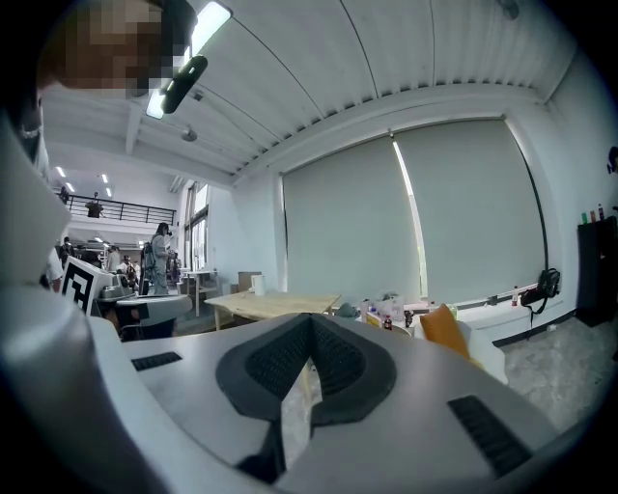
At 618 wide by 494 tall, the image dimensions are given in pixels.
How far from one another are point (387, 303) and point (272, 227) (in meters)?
1.760

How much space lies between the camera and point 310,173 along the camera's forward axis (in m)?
2.034

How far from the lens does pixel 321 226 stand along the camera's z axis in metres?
1.920

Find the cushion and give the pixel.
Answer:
[445,328]

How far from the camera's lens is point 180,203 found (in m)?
5.472

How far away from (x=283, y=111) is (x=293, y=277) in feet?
7.364

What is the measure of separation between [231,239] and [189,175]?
1434 millimetres

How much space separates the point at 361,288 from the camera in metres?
1.630

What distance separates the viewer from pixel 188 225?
5247mm

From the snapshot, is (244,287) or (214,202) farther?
(214,202)

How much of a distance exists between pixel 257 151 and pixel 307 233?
161.7 cm

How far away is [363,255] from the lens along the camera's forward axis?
1638mm

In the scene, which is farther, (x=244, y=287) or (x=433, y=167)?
(x=244, y=287)

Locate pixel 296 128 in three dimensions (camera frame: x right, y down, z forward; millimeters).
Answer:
(-226, -1608, 1745)

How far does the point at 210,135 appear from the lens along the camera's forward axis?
1.527 meters

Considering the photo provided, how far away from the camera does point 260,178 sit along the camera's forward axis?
230.2 centimetres

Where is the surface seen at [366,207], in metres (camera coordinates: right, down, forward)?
(0.625, -0.411, 1.630)

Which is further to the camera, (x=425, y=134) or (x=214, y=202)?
(x=214, y=202)
